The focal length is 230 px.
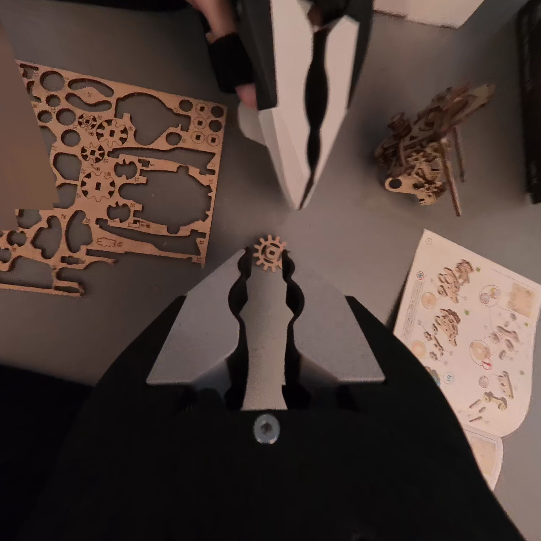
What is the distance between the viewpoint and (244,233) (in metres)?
0.19

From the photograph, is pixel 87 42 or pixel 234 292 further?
pixel 87 42

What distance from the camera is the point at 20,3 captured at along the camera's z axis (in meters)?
0.17

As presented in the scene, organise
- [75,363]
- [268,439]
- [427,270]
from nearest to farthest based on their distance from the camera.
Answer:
[268,439]
[75,363]
[427,270]

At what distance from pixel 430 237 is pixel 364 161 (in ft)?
0.30

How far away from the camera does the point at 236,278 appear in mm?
105

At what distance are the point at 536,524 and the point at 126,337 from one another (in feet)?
1.35

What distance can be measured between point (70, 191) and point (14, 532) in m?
0.22

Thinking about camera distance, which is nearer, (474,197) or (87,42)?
(87,42)

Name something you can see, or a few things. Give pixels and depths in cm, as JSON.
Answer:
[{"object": "grey counter", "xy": [336, 234], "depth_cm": 19.9}, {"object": "small wooden gear", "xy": [269, 253], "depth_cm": 18.7}, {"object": "instruction booklet", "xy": [474, 328], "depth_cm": 20.8}, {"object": "half-built model", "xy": [421, 158], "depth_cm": 16.7}, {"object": "cut-out sheet", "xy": [117, 175], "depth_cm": 17.5}]

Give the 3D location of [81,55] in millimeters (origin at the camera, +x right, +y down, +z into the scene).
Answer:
(-145, -166, 175)

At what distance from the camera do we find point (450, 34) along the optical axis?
0.22m

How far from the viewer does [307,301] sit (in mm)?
91

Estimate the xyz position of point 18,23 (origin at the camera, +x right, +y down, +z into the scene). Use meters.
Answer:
(-0.188, -0.184, 0.169)

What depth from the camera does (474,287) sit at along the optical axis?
0.21 meters

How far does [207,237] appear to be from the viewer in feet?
0.58

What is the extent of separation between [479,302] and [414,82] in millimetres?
217

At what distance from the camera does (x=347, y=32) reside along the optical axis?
12.5cm
